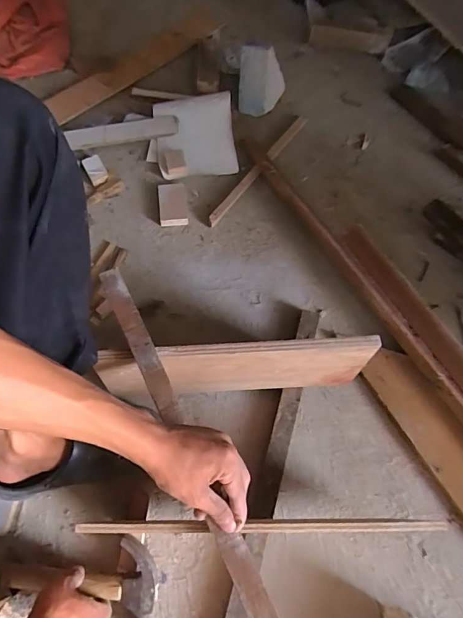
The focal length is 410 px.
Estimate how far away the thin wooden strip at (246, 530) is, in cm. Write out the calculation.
Endpoints: (73, 527), (449, 525)
True size: about 41.4 cm
Size in pixels = sqrt((449 - 73)^2 + (527 - 525)^2) = 376 px
Distance from the camera = focal length * true size / size in pixels = 410 * 41.4 / 376 = 45.1 cm
